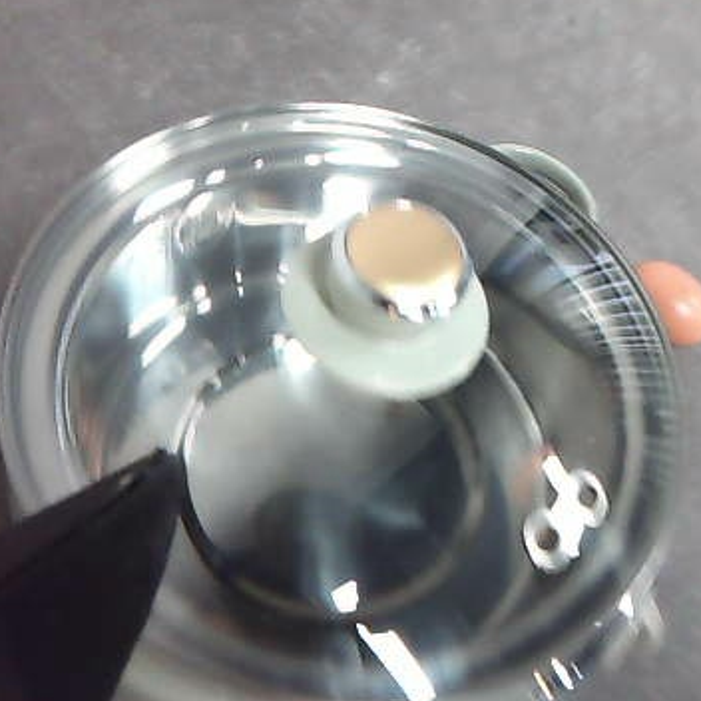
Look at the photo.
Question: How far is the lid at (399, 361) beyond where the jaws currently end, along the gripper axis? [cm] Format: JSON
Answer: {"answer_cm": 14.8}

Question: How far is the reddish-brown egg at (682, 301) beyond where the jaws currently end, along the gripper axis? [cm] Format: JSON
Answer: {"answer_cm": 38.1}

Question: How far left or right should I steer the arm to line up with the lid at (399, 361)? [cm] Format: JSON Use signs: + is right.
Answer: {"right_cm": -2.7}

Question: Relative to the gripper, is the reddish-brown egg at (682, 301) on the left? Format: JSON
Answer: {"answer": false}

